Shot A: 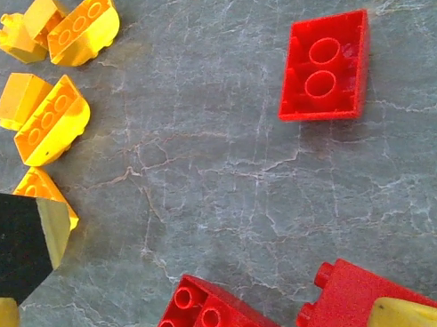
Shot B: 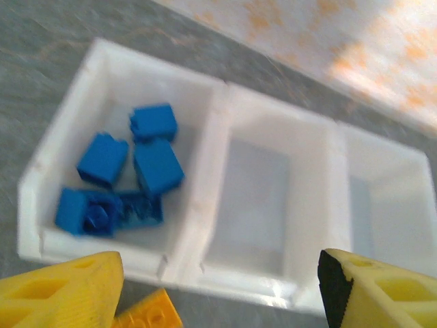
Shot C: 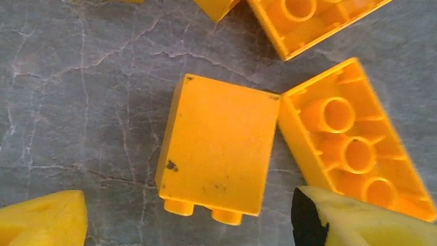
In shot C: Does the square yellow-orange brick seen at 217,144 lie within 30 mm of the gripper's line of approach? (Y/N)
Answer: Y
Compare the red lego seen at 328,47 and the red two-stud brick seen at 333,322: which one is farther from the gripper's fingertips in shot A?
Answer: The red lego
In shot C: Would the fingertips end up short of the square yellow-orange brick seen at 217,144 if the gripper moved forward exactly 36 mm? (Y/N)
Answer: N
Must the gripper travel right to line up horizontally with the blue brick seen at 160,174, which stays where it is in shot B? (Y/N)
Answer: N
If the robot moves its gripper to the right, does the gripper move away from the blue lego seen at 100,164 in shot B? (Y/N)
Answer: Y
